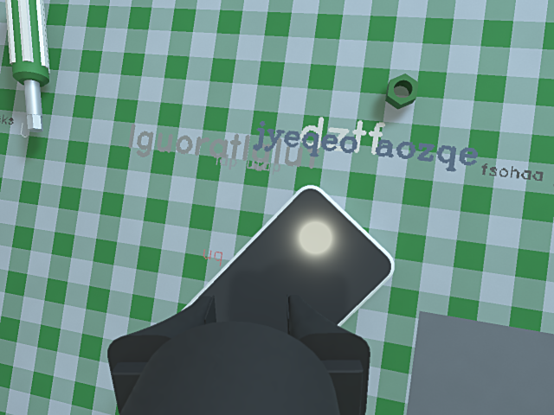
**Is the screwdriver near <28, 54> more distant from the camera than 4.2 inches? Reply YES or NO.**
YES

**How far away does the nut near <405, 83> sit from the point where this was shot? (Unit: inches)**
~7.5 inches

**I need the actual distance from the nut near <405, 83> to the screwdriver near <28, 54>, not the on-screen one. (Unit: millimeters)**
~242 millimeters

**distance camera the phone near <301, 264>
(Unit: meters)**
~0.192 meters

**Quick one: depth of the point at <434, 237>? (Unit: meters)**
~0.189 meters

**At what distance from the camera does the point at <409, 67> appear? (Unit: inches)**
~7.7 inches

